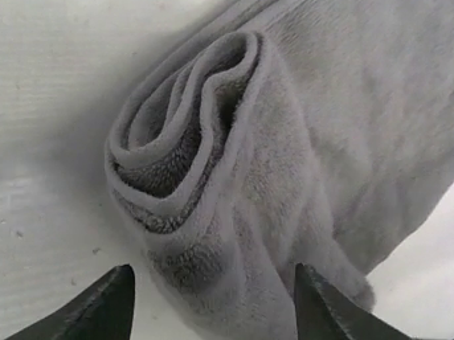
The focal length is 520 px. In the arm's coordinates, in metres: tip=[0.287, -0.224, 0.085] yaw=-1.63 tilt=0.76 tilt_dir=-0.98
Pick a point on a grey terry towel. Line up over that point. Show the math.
Grey terry towel: at (281, 151)
Where the gripper would land: (168, 234)
Offset right in the picture: about 0.061 m
Offset up in the picture: about 0.012 m
Picture right, in the arm's axes = (cos(yaw), sin(yaw)) = (cos(-1.63), sin(-1.63)) = (-0.059, -0.998)
Picture up, in the arm's axes = (-sin(yaw), cos(yaw)) = (0.998, -0.059)
Move = offset right * picture right + offset up * picture up = 0.061 * (-0.059, -0.998) + 0.012 * (0.998, -0.059) = (0.008, -0.062) m
New position = tip + move = (0.287, -0.224) + (0.008, -0.062) = (0.295, -0.286) m
Length of the move = sqrt(0.008^2 + (-0.062)^2) = 0.063 m
Lined up already (within 0.02 m)? 0.063 >= 0.02, so no
